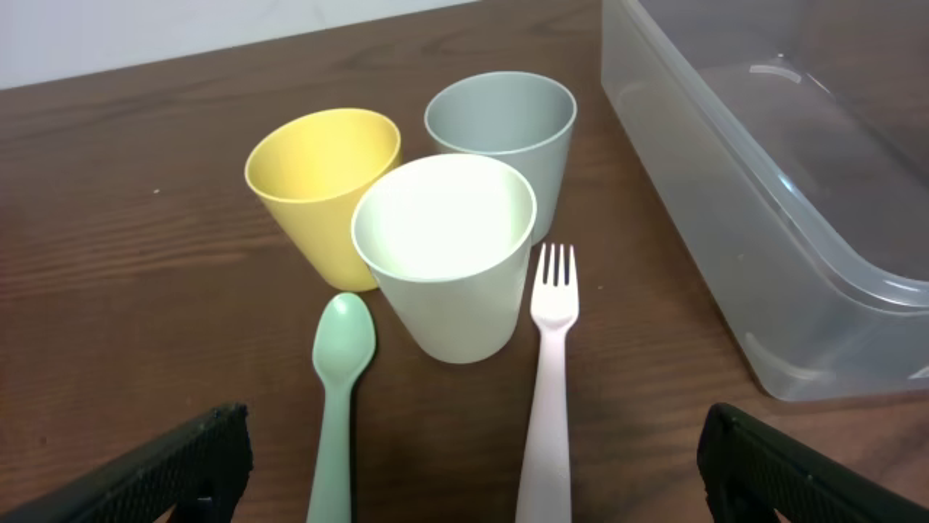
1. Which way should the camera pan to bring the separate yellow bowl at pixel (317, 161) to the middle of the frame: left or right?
Left.
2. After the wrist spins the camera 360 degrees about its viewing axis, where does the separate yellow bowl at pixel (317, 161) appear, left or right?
Left.
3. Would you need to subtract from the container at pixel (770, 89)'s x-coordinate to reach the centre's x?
Yes.
